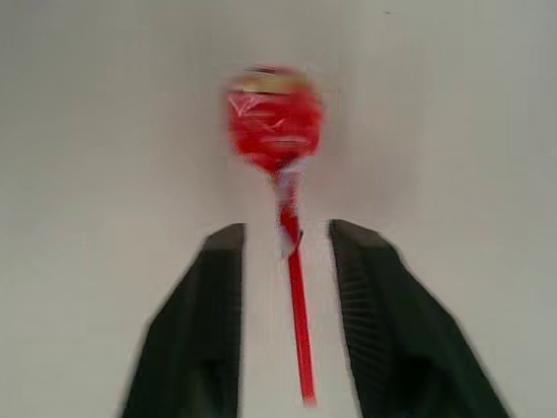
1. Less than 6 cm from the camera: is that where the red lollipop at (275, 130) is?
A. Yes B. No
B.
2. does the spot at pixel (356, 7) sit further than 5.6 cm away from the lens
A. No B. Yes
B.
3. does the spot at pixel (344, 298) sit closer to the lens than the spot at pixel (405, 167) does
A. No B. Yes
B.
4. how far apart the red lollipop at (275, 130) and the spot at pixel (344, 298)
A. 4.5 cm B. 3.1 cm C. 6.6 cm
A.
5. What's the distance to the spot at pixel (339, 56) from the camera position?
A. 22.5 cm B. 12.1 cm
B.
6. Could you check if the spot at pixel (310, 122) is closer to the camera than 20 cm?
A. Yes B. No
A.
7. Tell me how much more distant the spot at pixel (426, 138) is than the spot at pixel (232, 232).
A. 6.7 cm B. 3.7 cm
B.
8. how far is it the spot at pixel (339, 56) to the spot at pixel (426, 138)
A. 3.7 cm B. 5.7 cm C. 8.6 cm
A.
